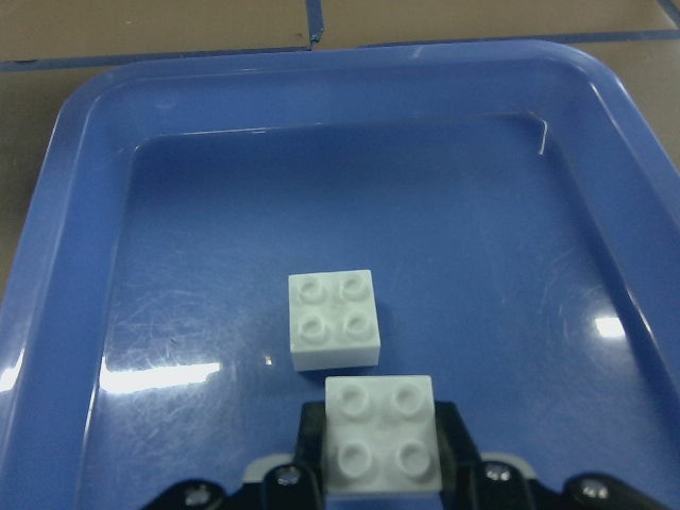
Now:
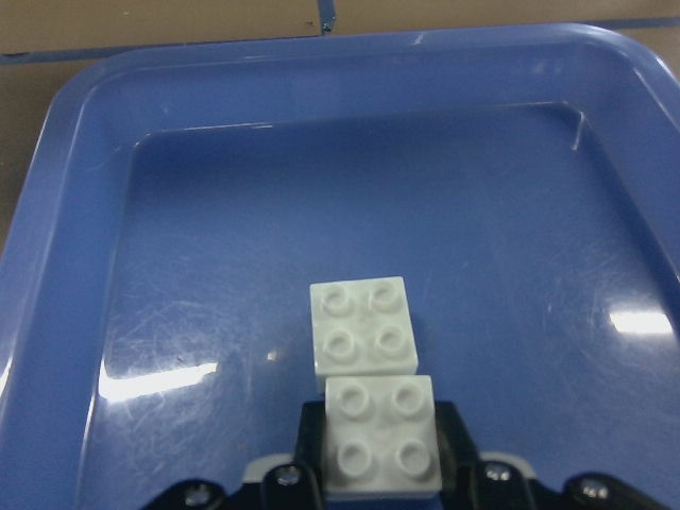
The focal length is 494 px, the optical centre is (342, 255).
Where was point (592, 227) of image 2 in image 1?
[547, 228]
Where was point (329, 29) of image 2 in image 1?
[317, 40]
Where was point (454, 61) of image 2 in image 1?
[427, 74]
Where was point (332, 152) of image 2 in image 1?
[315, 156]
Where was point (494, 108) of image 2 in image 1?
[466, 117]
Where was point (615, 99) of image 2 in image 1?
[574, 110]
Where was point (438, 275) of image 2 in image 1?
[406, 269]
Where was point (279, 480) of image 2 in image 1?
on the gripper
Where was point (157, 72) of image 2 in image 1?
[156, 83]
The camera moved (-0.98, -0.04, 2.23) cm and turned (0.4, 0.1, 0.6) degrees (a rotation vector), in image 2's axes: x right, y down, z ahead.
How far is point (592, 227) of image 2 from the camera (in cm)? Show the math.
Match in image 1: (547, 228)
Lens distortion: small
Without the rotation = (547, 228) rotated by (-0.4, -0.1, -0.6) degrees = (546, 229)
Disparity in x = 546 - 592 = -46 px
Pixels from centre = 546 - 342 = 204 px
Depth = (focal length * move right - pixels from centre * move ahead) / disparity = (494 * (-0.98) - 204 * 2.23) / (-46) = (-484.12 - 454.92) / (-46) = -939.04 / (-46) = 20.4 cm
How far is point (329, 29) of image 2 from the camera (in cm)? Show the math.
Match in image 1: (317, 40)
Lens distortion: small
Without the rotation = (317, 40) rotated by (-0.4, -0.1, -0.6) degrees = (314, 44)
Disparity in x = 314 - 329 = -15 px
Pixels from centre = 314 - 342 = -28 px
Depth = (focal length * move right - pixels from centre * move ahead) / disparity = (494 * (-0.98) - (-28) * 2.23) / (-15) = (-484.12 - (-62.44)) / (-15) = -421.68 / (-15) = 28.1 cm
